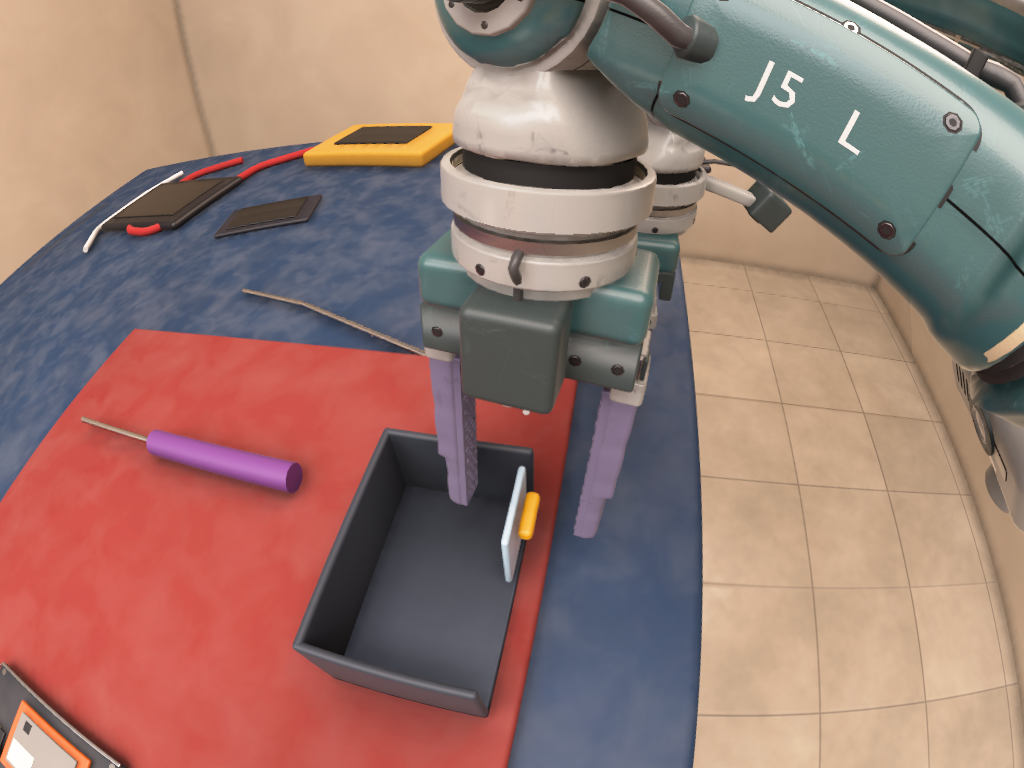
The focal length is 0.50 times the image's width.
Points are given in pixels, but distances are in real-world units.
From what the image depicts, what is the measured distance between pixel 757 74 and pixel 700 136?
0.074 ft

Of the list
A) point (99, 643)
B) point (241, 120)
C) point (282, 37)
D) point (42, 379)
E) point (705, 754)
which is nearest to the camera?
point (99, 643)

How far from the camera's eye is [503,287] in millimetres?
156

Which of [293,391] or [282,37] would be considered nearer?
[293,391]

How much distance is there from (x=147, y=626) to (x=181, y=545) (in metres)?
0.066

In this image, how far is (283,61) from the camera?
1.655 meters

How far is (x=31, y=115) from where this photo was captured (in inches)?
39.72

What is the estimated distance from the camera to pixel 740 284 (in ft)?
6.051

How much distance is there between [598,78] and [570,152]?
0.029 m

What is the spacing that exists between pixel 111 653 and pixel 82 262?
79.2 cm

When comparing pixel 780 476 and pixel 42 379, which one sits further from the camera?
pixel 780 476

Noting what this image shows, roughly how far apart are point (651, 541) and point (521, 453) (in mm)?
108

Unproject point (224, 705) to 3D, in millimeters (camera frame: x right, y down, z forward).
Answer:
(-167, 187, 222)

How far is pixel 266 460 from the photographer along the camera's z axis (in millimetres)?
327

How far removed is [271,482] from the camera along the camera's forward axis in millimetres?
321

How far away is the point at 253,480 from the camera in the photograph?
0.325 metres

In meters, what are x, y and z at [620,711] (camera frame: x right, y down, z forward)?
(0.058, 0.176, 0.232)

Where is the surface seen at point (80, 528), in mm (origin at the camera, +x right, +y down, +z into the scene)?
(-354, 118, 301)

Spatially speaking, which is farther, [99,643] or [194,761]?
[99,643]

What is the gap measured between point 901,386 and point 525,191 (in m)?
1.865

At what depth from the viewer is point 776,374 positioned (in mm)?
1482

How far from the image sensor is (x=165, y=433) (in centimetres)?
34.8

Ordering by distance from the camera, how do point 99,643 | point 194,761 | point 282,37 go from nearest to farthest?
point 194,761, point 99,643, point 282,37
